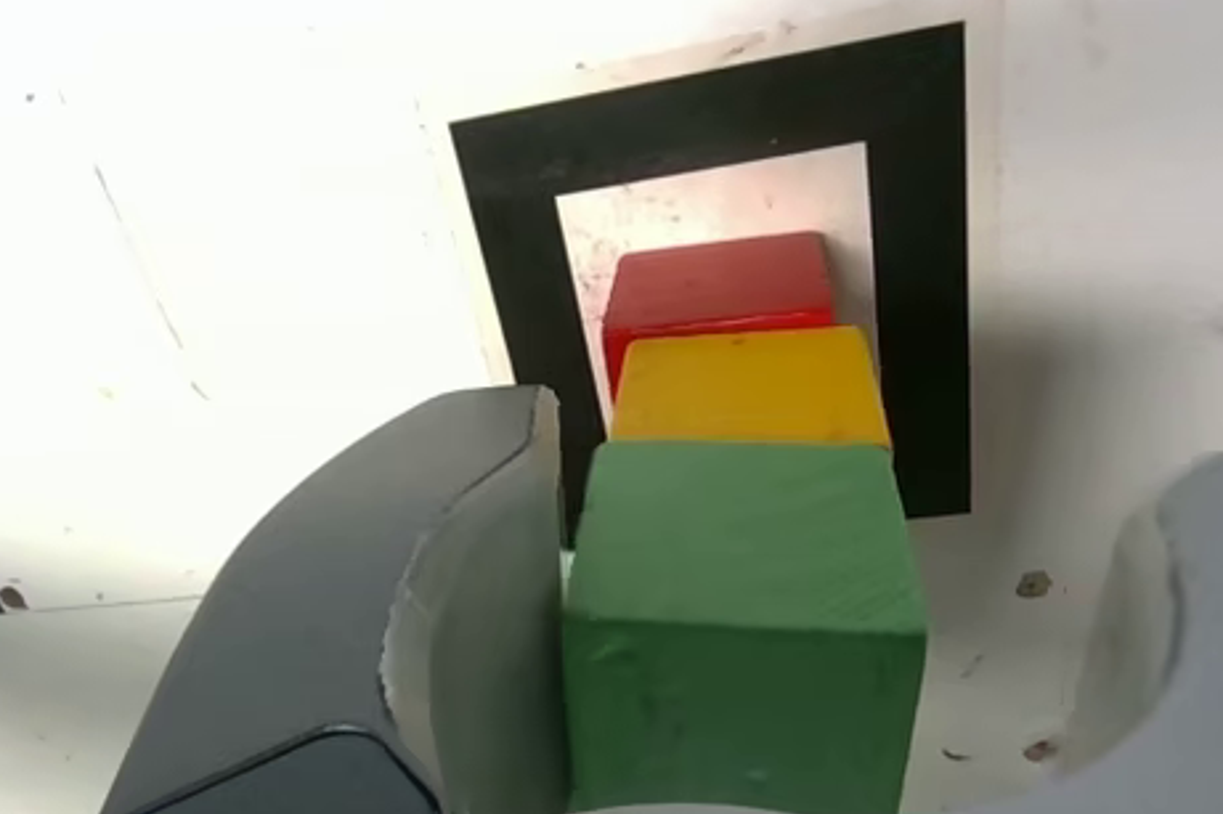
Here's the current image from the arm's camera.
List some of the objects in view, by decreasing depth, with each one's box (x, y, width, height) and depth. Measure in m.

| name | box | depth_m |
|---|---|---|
| red block | [602, 233, 234, 162] | 0.189 |
| yellow block | [613, 326, 278, 122] | 0.158 |

